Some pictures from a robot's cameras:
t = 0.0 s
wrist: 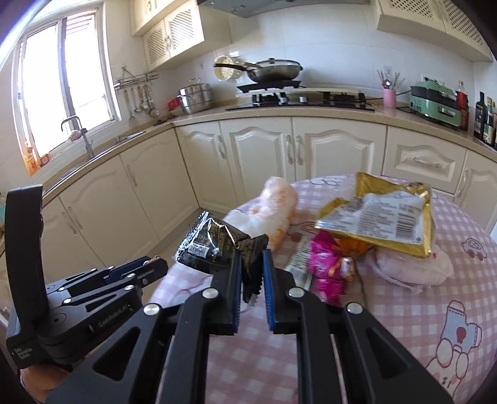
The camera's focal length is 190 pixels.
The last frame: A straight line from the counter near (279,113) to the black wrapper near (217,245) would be 30.0 in long.
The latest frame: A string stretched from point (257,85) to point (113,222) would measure 43.2 in.
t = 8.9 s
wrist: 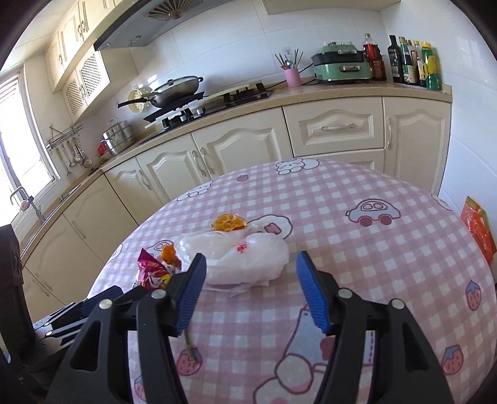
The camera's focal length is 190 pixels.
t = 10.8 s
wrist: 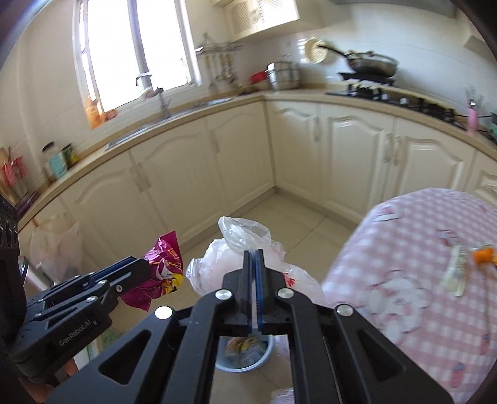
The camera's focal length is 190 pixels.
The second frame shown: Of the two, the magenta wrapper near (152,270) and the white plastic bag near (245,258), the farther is the magenta wrapper.
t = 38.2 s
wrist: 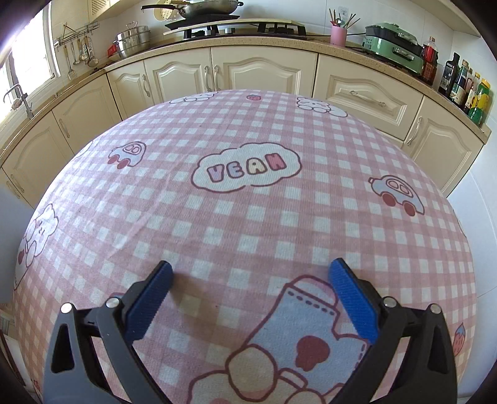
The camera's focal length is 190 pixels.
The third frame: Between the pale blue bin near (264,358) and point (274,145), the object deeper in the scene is point (274,145).
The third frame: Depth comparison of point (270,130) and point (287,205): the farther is point (287,205).
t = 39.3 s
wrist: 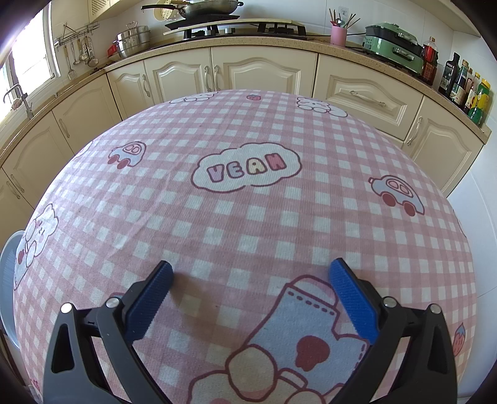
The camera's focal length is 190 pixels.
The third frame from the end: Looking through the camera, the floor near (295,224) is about 48.3 in away.
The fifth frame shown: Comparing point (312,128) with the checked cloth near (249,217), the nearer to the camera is the checked cloth near (249,217).
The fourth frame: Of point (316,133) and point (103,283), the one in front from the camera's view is point (103,283).
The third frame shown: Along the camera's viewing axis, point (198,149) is 37.6 in out.
